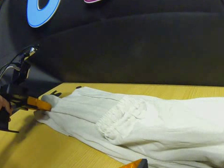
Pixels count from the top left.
Which of point (87, 84) and point (93, 28) is the camera farther from? Tell me briefly.
Looks like point (87, 84).
Work out how far point (179, 98) is from point (104, 19). Answer in inches. No need to be exact. Tell me briefly.
I'd say 13in.
Camera-to-point (109, 140) range (inches)? No need to be exact. Tell me briefly.
10in from the camera.
Depth ordering question: point (104, 19) in front of point (121, 78) relative to the camera?
Yes
Compute the depth of point (179, 98) in camera coordinates. Answer in inches. No need to be exact. Tell me briefly.
The camera is 14in from point (179, 98).
How far does point (145, 47) lie from the point of view of this shot (inches)? No need to be exact. Tell me briefly.
That's 16in.
Point (87, 84) is how far from point (93, 28) (inches)? No need to be exact. Tell me briefly.
roughly 11in
